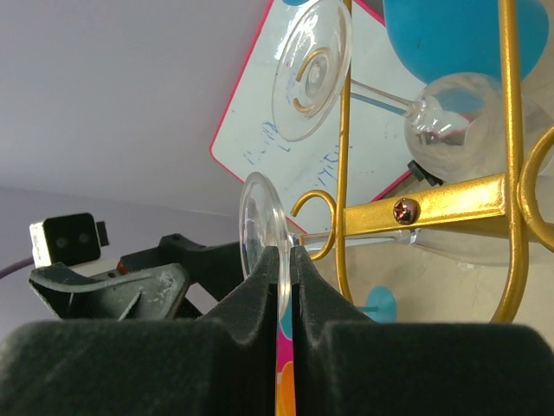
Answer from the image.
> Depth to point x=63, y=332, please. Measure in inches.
1.4 inches
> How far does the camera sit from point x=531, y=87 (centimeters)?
42.4 centimeters
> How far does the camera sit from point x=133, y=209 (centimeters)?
100.7 centimeters
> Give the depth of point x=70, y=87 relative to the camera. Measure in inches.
25.0 inches
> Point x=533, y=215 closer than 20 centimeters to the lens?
yes
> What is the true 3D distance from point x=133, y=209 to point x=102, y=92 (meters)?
0.416 meters
